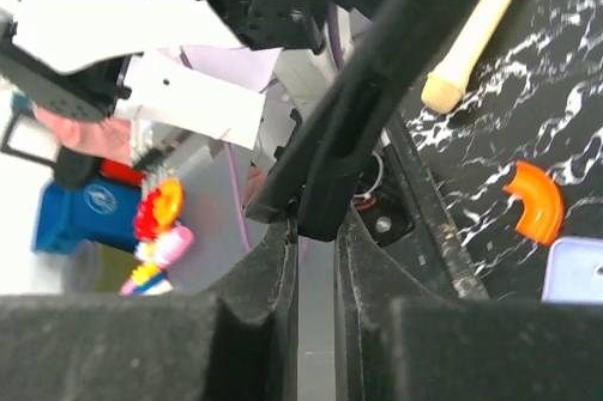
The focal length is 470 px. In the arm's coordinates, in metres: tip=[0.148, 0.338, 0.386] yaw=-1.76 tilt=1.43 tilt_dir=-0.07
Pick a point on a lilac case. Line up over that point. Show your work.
Lilac case: at (590, 272)
Going straight down, the gripper lands at: (601, 344)
Error right in the picture ≈ 0.008 m (measured parallel to the ground, though from here the point appears left of the landing spot)
Error up in the picture ≈ 0.060 m
Picture right, in the arm's axes = (cos(yaw), sin(yaw)) = (cos(-1.76), sin(-1.76)) = (-0.188, -0.982)
Picture up, in the arm's axes = (-sin(yaw), cos(yaw)) = (0.982, -0.188)
Move = error right × picture right + error up × picture up = 0.008 × (-0.188, -0.982) + 0.060 × (0.982, -0.188) = (0.057, -0.019) m
Target = tip + move = (0.148, 0.338) + (0.057, -0.019) = (0.205, 0.319) m
Length of the move = √(0.057² + (-0.019)²) = 0.060 m
Lined up to begin with (within 0.02 m)? 0.060 ≥ 0.02, so no
